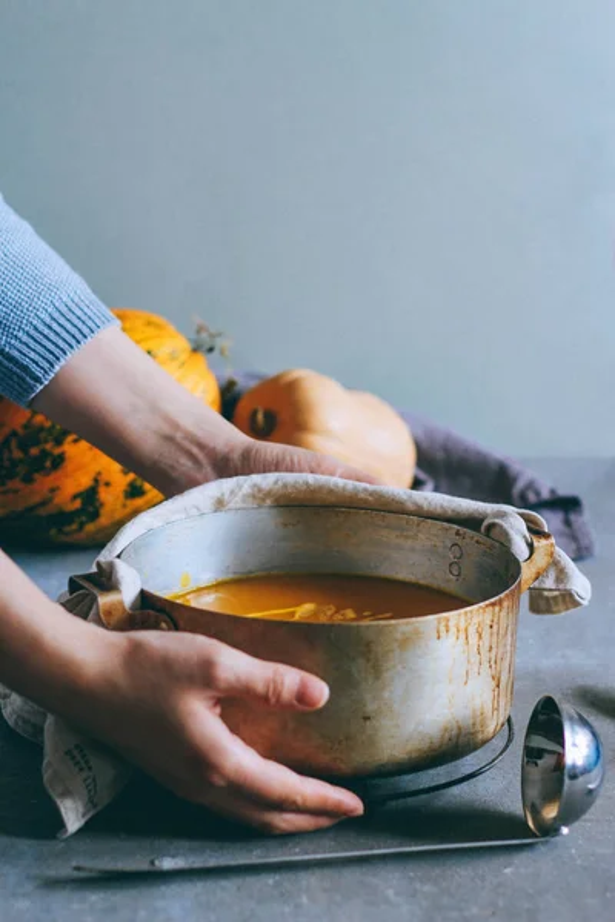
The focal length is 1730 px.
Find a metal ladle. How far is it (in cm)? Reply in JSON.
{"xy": [543, 801], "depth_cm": 92.7}
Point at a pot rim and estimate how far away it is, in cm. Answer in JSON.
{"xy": [343, 624], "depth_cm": 87.3}
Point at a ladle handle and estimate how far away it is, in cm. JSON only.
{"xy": [294, 859], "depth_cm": 89.9}
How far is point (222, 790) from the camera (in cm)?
90.0
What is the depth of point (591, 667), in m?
1.182
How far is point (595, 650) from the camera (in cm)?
121.9
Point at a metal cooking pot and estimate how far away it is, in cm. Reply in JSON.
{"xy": [357, 659], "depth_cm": 87.7}
